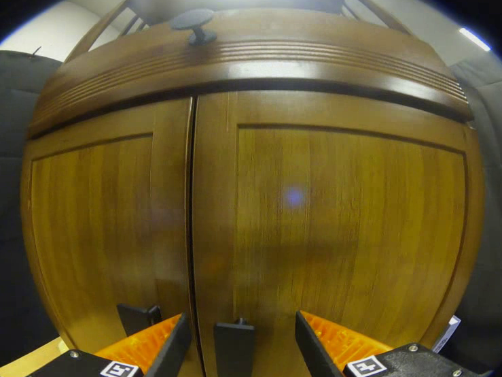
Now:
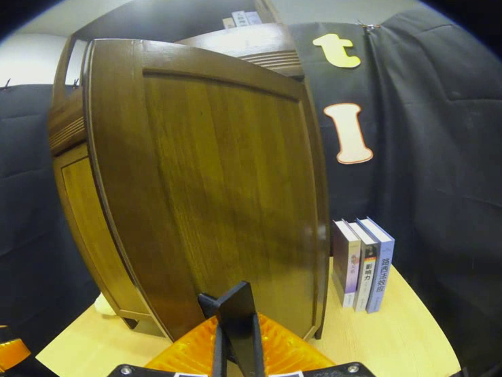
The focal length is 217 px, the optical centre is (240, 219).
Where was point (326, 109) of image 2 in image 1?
hidden
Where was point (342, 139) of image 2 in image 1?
hidden
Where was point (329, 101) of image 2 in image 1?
hidden
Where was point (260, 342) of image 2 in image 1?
on the gripper
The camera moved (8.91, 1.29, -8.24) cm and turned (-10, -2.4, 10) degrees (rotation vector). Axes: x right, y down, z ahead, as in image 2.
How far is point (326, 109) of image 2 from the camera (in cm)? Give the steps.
In image 1: hidden, so can't triangulate
Depth: about 83.3 cm
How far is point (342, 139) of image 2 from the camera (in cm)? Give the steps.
In image 1: hidden, so can't triangulate
Depth: about 86.4 cm
